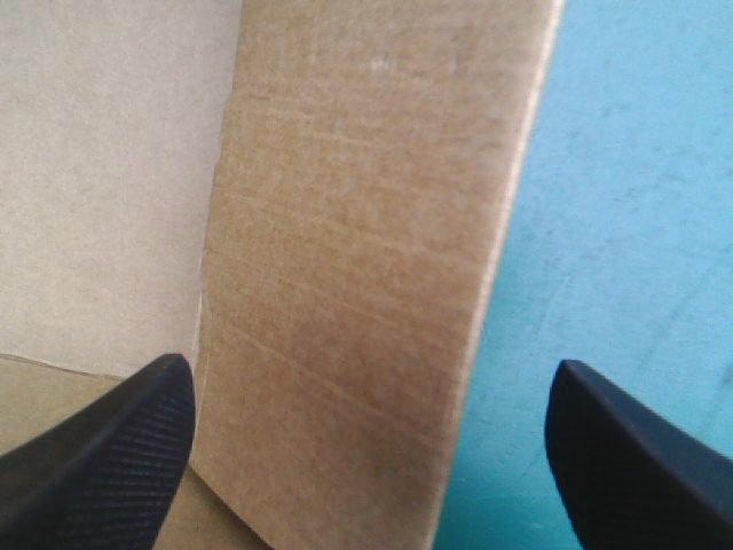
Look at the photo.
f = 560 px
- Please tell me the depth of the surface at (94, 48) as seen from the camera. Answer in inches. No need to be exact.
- 9 in, roughly.
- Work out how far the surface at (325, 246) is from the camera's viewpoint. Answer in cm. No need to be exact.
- 14 cm or so.
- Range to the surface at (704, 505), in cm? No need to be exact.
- About 7 cm from the camera.
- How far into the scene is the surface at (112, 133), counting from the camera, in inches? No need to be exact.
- It's roughly 9 in from the lens.
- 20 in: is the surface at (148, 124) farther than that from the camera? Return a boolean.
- false
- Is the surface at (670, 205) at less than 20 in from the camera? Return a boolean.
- true
